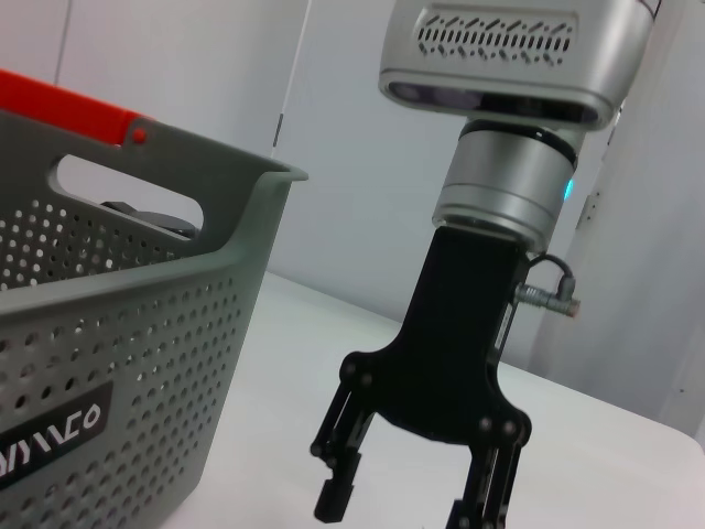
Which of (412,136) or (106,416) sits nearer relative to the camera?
(106,416)

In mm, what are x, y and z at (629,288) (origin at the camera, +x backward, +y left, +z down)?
(-842, -353, 24)

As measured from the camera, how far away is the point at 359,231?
889 millimetres

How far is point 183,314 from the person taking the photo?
280 mm

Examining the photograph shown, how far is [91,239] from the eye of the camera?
0.433 metres

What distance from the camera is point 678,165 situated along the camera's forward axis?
803 mm

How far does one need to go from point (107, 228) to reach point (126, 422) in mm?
198

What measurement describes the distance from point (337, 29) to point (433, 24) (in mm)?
634

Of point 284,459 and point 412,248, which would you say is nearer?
point 284,459

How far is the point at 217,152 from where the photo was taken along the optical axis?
39.5 cm

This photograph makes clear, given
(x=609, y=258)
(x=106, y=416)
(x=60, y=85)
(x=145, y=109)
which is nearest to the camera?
(x=106, y=416)

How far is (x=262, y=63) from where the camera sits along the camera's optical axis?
80.4cm

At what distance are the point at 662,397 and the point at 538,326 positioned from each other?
177 mm

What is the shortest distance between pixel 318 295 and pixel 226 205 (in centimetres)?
48.0

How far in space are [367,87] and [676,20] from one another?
36.2cm

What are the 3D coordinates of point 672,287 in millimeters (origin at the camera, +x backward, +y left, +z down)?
(-830, -400, 23)

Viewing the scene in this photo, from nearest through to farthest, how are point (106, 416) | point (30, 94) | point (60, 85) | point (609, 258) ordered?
point (106, 416)
point (30, 94)
point (60, 85)
point (609, 258)

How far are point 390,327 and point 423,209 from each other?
160 mm

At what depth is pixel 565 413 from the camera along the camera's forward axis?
27.75 inches

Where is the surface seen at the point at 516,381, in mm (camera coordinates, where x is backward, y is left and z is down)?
(-762, -193, 128)

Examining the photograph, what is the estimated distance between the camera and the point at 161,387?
0.283 m

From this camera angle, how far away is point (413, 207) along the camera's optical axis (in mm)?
865

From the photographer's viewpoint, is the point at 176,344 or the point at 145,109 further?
the point at 145,109
